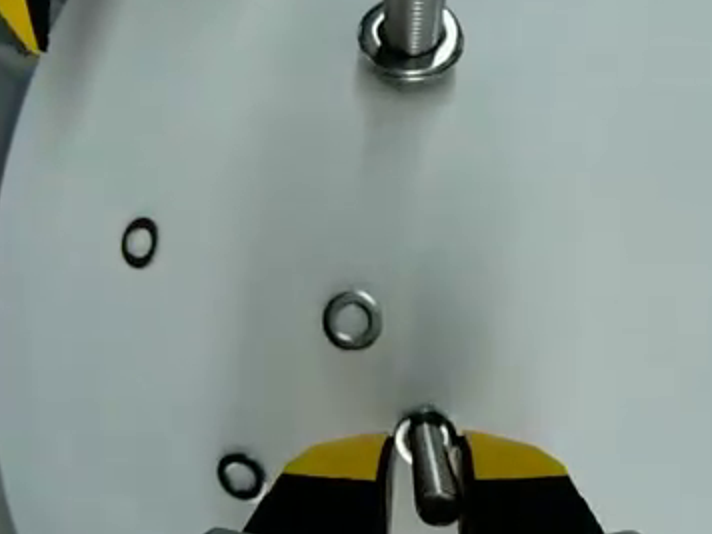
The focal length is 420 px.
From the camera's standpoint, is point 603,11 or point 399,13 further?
point 603,11

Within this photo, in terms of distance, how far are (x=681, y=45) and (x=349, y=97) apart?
0.16 metres

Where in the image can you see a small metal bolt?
[433,479]

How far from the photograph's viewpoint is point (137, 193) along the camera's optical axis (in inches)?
5.98

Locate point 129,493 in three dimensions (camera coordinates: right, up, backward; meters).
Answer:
(-0.097, -0.094, -0.141)

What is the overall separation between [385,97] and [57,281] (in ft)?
0.52

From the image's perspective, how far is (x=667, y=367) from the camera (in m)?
0.12

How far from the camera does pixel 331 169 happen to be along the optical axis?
144 mm

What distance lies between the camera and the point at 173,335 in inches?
5.69

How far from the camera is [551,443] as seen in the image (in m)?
0.13

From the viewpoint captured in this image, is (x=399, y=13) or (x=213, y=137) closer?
(x=399, y=13)

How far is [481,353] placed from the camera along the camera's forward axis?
133 mm

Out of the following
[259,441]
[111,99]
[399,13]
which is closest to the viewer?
[399,13]

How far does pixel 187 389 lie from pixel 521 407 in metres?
0.12

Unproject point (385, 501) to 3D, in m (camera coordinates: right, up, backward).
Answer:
(0.005, -0.050, -0.081)

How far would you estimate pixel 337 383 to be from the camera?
13.7cm

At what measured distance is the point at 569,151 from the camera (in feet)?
0.45
